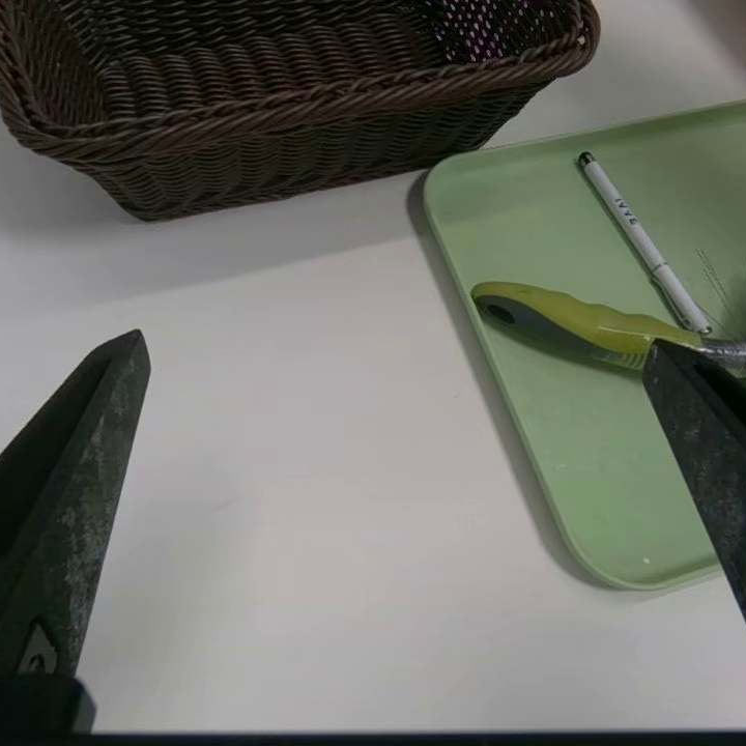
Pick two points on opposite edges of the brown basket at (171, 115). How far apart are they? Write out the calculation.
Physical size ≈ 26.5 cm
Edge pixels: (1, 109), (518, 109)
Size in the image = 518 - 1 = 517 px
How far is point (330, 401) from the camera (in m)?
0.35
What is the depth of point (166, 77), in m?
0.43
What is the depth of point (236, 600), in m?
0.30
